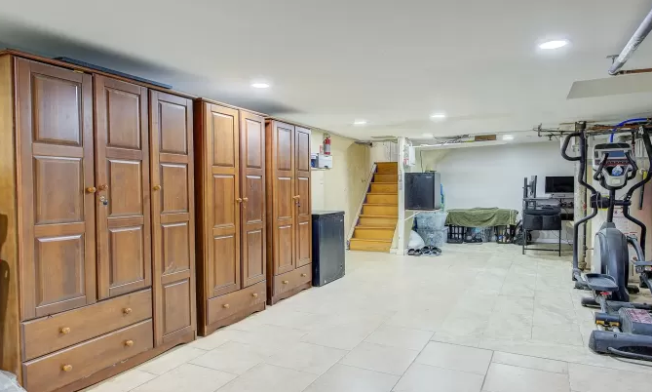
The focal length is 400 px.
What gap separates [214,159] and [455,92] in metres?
2.50

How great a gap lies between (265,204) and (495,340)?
2554mm

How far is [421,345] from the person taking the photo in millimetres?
3251

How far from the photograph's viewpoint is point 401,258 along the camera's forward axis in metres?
7.17

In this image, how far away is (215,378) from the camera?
2.67m

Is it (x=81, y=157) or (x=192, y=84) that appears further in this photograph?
(x=192, y=84)

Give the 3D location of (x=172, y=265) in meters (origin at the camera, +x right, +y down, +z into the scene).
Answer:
(-1.20, 0.54, 3.14)

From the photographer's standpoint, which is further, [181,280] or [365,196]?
[365,196]

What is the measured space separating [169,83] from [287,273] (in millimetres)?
2349

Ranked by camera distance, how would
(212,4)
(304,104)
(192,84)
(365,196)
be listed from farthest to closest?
(365,196)
(304,104)
(192,84)
(212,4)

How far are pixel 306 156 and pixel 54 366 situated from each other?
3412 mm

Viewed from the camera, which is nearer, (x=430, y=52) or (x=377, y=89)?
(x=430, y=52)

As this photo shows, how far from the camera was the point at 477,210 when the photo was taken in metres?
9.32

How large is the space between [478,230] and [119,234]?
27.3 feet

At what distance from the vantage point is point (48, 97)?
233cm

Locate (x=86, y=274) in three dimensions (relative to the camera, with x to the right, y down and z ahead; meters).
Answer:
(-1.50, 0.49, 2.51)

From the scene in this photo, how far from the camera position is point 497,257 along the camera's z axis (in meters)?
7.27

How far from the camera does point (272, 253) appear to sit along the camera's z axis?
173 inches

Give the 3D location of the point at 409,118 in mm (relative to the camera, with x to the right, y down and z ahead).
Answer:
(1193, -1102, 5775)

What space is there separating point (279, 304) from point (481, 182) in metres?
7.16

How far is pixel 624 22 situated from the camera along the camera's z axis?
7.82 ft

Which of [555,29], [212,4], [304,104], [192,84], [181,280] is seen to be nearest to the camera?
[212,4]

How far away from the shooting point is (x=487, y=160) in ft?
32.4
